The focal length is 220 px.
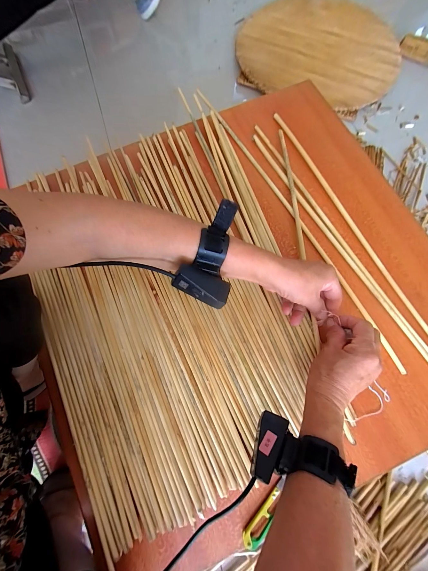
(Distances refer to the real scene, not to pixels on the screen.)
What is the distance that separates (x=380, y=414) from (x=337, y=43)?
4.026 ft

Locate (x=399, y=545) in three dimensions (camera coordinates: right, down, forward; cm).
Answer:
(39.8, 56.7, 47.2)

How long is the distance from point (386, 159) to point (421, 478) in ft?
2.917

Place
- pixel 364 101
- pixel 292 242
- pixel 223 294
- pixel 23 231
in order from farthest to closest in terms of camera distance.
pixel 364 101 → pixel 292 242 → pixel 223 294 → pixel 23 231

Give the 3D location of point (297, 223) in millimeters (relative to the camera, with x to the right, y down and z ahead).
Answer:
(152, -110, 440)

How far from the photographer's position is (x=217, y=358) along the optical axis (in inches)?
13.69

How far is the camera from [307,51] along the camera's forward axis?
906 mm

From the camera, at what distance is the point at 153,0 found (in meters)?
0.871

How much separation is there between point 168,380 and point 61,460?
0.432 m

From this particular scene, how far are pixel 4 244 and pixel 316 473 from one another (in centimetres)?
35.4

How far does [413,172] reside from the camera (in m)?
0.776

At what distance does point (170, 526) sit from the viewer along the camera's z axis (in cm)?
27.4

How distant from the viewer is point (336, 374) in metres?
0.284

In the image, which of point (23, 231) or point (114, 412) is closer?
point (23, 231)

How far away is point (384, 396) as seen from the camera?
351 mm

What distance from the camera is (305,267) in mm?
313

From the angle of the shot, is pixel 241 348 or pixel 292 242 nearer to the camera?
pixel 241 348

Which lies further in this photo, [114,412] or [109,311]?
[109,311]

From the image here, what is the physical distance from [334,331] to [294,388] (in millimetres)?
104

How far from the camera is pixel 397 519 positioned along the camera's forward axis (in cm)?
49.1

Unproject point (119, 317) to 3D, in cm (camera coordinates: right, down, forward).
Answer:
(-16.1, 5.7, 36.5)

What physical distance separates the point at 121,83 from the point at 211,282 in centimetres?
136.4

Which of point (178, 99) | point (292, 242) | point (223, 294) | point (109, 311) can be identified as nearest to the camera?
point (223, 294)
